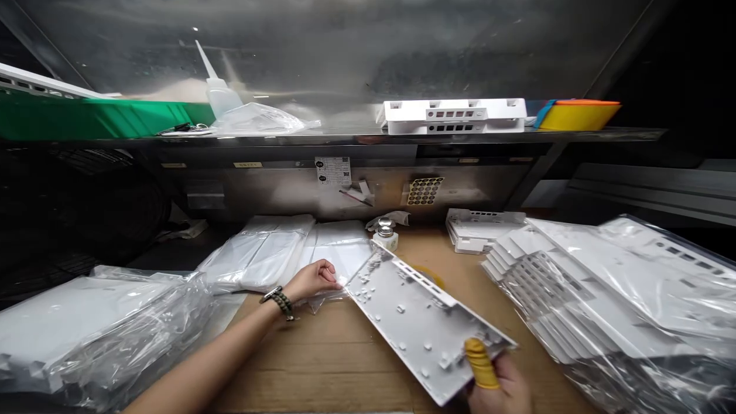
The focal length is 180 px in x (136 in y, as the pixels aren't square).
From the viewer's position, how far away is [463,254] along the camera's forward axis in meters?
0.516

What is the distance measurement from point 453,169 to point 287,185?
60.3 centimetres

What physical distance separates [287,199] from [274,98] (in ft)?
1.283

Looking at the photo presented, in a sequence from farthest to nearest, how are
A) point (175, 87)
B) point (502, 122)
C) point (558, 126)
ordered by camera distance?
point (175, 87) → point (558, 126) → point (502, 122)

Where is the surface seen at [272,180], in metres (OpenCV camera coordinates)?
(-0.364, -0.132, 0.686)

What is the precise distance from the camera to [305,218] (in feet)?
2.086

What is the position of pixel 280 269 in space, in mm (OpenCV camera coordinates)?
(-207, 194, 424)

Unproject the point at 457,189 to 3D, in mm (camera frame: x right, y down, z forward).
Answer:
(283, -73, 587)

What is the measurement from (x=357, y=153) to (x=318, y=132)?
41.2 centimetres

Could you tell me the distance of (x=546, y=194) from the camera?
0.680 m

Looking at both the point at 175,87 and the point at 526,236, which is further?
the point at 175,87

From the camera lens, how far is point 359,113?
0.426 m

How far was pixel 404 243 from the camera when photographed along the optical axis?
1.839 ft

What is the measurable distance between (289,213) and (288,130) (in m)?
0.415

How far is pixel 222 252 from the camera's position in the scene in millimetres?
456

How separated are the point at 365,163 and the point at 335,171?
0.328 meters

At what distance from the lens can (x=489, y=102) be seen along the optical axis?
0.298 m

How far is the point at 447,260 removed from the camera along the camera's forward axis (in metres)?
0.496

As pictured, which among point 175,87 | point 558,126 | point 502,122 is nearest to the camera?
point 502,122

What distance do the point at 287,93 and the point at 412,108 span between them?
0.297 metres

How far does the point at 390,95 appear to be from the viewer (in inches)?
15.85

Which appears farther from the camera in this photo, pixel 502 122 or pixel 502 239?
pixel 502 239

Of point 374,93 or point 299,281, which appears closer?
point 299,281
